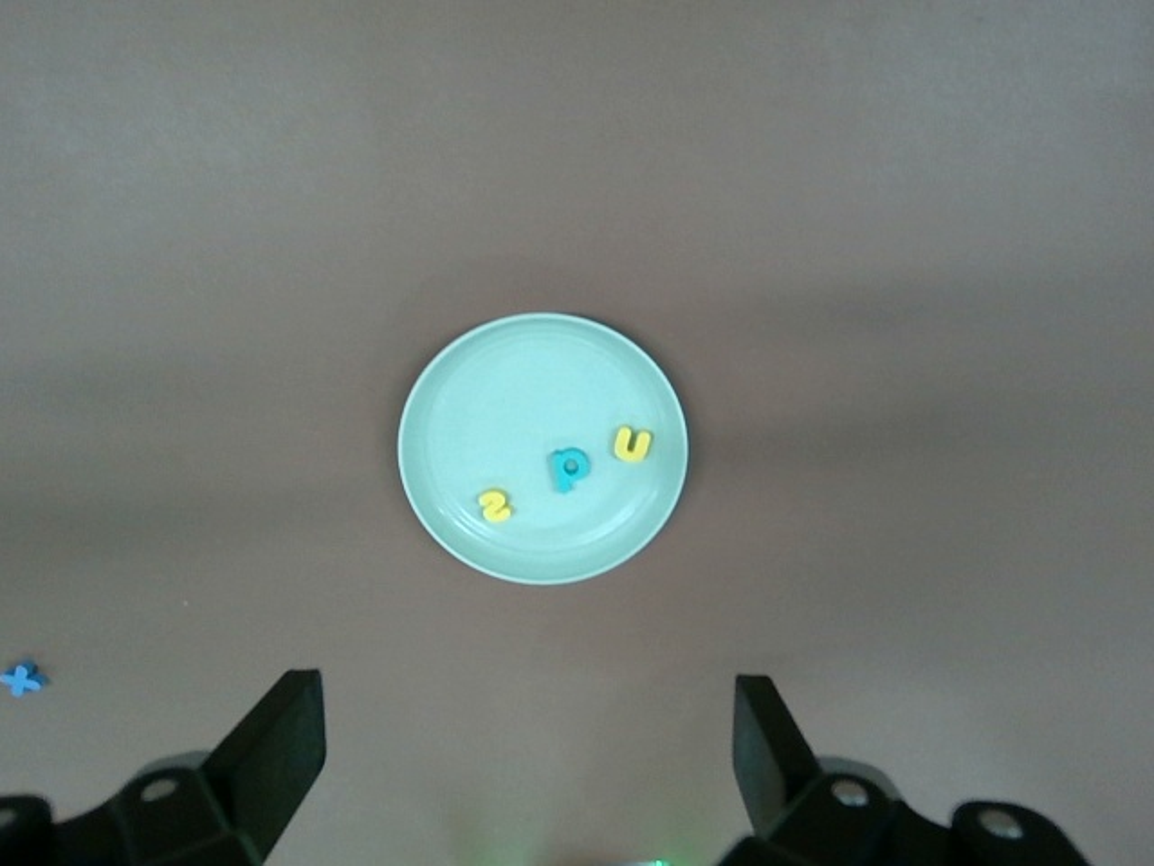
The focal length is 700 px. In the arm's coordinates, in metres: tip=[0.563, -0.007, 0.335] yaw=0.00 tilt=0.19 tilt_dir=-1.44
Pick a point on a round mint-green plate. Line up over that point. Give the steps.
Round mint-green plate: at (527, 388)
Going straight down, the gripper lands at: (547, 376)
Gap right in the picture ≈ -0.014 m
Gap up in the picture ≈ -0.008 m
Picture right, in the arm's axes = (cos(yaw), sin(yaw)) = (cos(0.00), sin(0.00)) = (1.000, 0.000)
Picture up, in the arm's axes = (-sin(yaw), cos(yaw)) = (0.000, 1.000)
Move = gap right · picture right + gap up · picture up = -0.014 · (1.000, 0.000) + (-0.008) · (0.000, 1.000) = (-0.014, -0.008) m
Goal = tip + move = (0.563, -0.007) + (-0.014, -0.008) = (0.549, -0.015) m
Length of the move = √((-0.014)² + (-0.008)²) = 0.016 m
Lined up before the move (within 0.02 m)? 0.016 < 0.02, so yes
